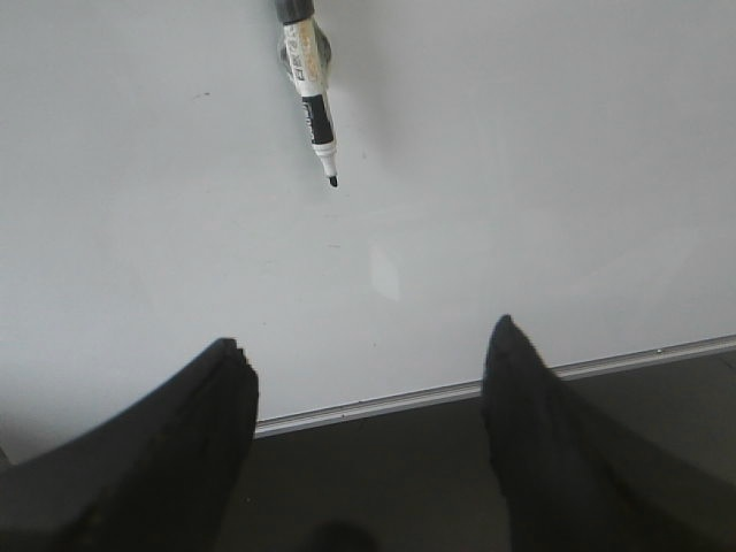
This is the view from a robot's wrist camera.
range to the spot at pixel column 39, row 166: 34 centimeters
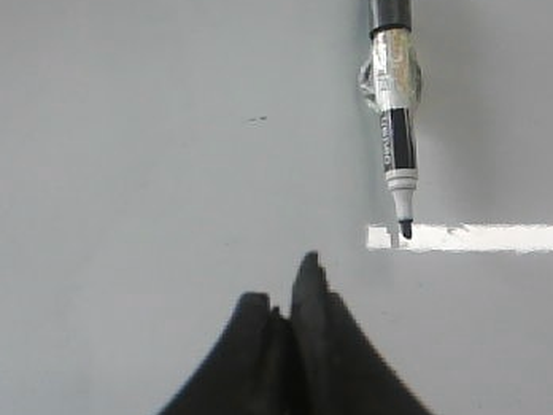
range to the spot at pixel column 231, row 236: 37 centimeters
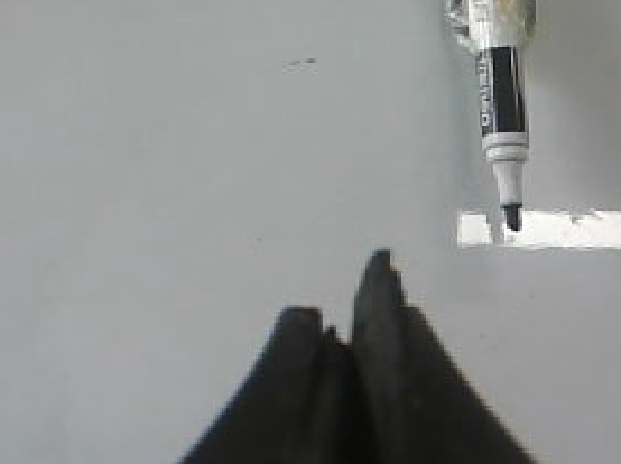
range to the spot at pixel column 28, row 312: 37 centimeters
